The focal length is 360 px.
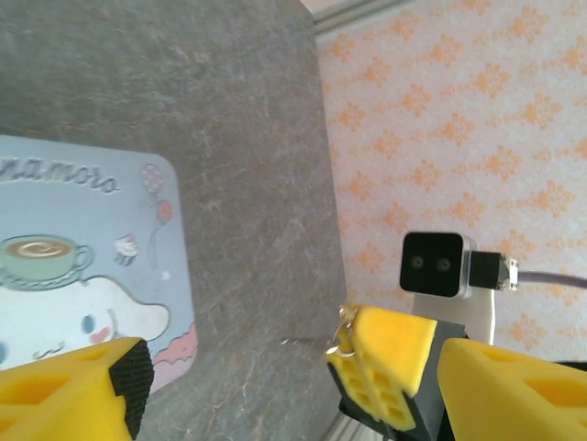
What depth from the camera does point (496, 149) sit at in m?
0.603

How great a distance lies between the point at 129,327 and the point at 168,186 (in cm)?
8.1

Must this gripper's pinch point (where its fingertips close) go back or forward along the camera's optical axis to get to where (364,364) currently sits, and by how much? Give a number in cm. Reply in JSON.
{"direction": "forward", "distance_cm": 6.6}

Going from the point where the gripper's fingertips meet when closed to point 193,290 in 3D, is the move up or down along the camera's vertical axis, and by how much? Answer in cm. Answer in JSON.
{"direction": "down", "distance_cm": 2.8}

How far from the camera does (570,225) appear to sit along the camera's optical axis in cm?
55.7

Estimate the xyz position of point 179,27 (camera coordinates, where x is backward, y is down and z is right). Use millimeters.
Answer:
(-349, -189, -107)

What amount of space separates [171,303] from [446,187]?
1.866 feet

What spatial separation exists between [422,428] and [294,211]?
0.382 meters

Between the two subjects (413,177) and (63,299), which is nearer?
(63,299)

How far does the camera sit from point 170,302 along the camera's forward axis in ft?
0.673

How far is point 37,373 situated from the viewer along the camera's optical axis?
0.233 feet

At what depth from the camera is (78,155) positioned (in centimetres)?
16.7

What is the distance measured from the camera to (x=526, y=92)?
579 millimetres

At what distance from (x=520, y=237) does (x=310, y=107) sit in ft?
1.349

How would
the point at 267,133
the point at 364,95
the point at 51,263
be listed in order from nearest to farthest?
the point at 51,263, the point at 267,133, the point at 364,95

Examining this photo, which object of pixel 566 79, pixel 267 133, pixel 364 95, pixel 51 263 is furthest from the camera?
pixel 364 95

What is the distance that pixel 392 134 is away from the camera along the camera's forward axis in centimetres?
68.5

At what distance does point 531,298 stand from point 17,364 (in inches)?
26.64

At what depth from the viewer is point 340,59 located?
729 millimetres

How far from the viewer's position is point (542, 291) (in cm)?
57.9

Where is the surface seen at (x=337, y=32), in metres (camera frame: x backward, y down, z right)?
(-0.728, -0.383, 0.098)

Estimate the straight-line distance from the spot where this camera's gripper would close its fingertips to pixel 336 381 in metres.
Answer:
0.108

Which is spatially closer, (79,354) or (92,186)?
(79,354)

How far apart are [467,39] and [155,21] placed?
1.759ft

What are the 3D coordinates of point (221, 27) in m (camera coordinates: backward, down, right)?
(-0.413, -0.224, -0.078)

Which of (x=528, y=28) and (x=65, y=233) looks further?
(x=528, y=28)

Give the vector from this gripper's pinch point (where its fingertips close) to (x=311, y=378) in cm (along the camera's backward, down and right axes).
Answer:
(-41.2, 18.7, 3.0)
